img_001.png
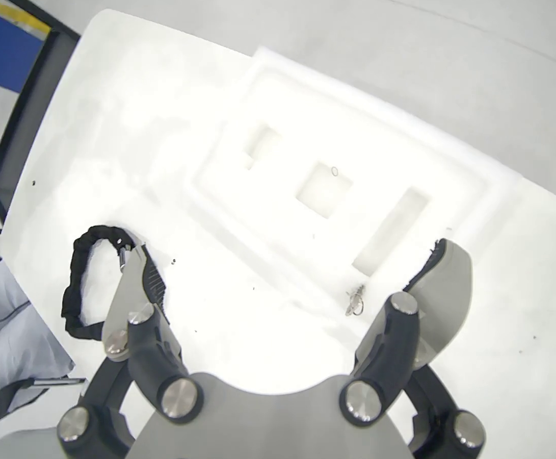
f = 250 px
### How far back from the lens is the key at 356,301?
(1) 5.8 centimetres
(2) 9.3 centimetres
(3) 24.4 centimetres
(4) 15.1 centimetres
(3) 24.4 centimetres

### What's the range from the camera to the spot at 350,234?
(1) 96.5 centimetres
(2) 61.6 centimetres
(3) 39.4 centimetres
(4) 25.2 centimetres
(4) 25.2 centimetres

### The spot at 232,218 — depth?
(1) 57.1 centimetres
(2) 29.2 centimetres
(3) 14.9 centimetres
(2) 29.2 centimetres

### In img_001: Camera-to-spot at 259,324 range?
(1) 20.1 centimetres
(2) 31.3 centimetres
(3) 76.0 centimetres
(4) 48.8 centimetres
(2) 31.3 centimetres

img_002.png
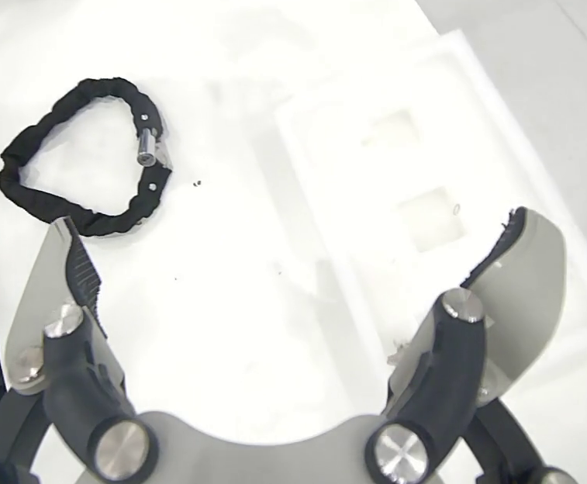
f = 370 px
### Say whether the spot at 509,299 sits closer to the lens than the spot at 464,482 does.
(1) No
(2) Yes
(2) Yes

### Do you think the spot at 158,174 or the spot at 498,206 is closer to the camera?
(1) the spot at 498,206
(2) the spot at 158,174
(1) the spot at 498,206

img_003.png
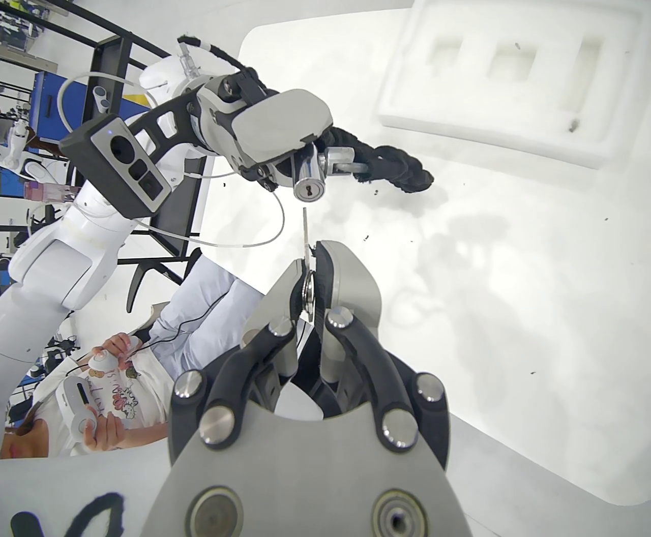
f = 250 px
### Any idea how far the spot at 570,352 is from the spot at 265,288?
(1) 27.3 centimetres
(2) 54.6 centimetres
(2) 54.6 centimetres

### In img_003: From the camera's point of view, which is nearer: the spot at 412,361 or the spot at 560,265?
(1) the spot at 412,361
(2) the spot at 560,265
(2) the spot at 560,265

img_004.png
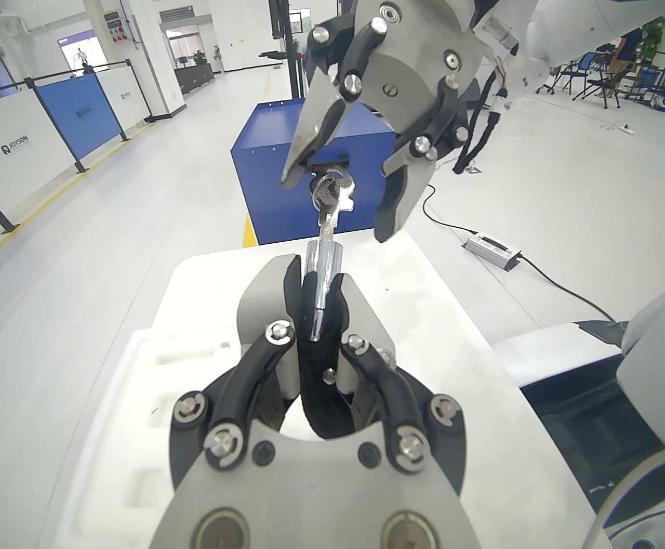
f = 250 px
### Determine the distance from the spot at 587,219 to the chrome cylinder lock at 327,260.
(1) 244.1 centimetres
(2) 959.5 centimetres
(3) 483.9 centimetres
(1) 244.1 centimetres

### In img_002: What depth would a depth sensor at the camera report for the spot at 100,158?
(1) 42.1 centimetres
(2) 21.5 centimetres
(1) 42.1 centimetres

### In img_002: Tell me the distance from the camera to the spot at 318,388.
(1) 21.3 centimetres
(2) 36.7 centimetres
(2) 36.7 centimetres

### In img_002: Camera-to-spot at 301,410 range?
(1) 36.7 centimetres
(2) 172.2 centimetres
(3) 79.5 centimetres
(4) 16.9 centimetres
(1) 36.7 centimetres

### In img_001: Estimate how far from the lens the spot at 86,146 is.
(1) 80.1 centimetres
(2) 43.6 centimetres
(2) 43.6 centimetres

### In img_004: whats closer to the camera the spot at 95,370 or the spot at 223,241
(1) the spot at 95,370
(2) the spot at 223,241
(1) the spot at 95,370

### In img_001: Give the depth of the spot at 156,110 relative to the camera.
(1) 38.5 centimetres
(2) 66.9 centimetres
(1) 38.5 centimetres

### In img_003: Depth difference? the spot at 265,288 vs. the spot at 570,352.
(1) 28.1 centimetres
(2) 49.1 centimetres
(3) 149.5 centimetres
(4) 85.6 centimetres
(1) 28.1 centimetres

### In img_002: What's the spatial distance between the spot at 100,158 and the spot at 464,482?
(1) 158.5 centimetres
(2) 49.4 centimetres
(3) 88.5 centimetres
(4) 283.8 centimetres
(2) 49.4 centimetres

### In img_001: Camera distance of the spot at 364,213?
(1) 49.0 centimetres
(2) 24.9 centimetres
(2) 24.9 centimetres

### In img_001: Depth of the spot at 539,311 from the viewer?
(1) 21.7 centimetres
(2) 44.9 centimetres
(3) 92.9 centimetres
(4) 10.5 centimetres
(1) 21.7 centimetres

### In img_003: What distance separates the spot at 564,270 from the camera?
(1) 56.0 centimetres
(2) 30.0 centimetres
(2) 30.0 centimetres

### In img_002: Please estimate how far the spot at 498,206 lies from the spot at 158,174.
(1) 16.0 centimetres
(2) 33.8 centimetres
(2) 33.8 centimetres

